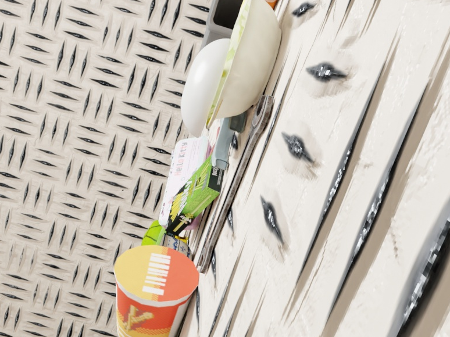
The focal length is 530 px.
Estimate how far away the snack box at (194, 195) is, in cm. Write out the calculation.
Opposite edges: (221, 169), (166, 231)
Real span: about 14.3 cm
Apparent span = sqrt((221 - 166)^2 + (231 - 169)^2) = 83 px
Depth = focal length * real span / apparent span = 530 * 14.3 / 83 = 91.3 cm
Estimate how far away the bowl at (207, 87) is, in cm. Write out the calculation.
Opposite edges: (220, 38), (190, 135)
Real span: about 14.8 cm
Apparent span = sqrt((220 - 190)^2 + (135 - 38)^2) = 102 px
Depth = focal length * real span / apparent span = 530 * 14.8 / 102 = 76.9 cm
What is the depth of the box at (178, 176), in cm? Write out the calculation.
Opposite edges: (207, 137), (158, 221)
Real span: about 19.1 cm
Apparent span = sqrt((207 - 158)^2 + (221 - 137)^2) = 97 px
Depth = focal length * real span / apparent span = 530 * 19.1 / 97 = 104.4 cm
